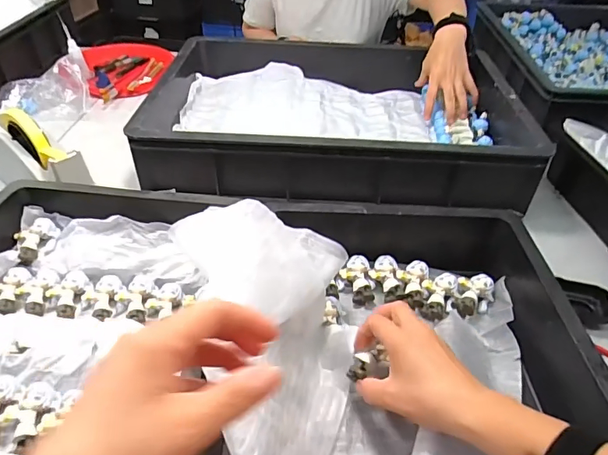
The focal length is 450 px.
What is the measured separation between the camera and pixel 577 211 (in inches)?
25.29

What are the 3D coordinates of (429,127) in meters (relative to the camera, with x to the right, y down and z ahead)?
(0.220, -0.176, 0.781)

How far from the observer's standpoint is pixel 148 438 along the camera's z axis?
6.90 inches

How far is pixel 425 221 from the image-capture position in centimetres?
54.8

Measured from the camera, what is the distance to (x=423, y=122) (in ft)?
2.59

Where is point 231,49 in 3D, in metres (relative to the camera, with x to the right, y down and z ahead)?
(-0.142, -0.351, 0.877)

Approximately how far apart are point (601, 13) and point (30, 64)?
125.3 centimetres

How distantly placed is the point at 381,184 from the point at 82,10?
1.34 metres

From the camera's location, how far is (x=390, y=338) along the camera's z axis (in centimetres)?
38.1

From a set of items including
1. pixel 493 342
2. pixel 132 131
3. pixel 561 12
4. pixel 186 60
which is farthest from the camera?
pixel 561 12

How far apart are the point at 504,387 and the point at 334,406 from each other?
0.550 feet

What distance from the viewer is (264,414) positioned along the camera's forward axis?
31.8 cm

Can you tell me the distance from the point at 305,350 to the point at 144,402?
267mm

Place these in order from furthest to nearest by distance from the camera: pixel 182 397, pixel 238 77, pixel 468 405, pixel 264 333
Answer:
pixel 238 77 > pixel 468 405 > pixel 264 333 > pixel 182 397

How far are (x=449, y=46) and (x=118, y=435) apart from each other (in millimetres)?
748

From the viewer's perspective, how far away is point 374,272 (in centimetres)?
53.7

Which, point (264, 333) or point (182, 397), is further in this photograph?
point (264, 333)

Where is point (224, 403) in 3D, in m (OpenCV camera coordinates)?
(-0.036, 0.080, 0.203)

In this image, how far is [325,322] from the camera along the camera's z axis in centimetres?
47.4

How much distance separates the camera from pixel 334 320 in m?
0.48

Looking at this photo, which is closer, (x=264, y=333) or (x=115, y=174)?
(x=264, y=333)

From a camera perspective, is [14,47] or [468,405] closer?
[468,405]
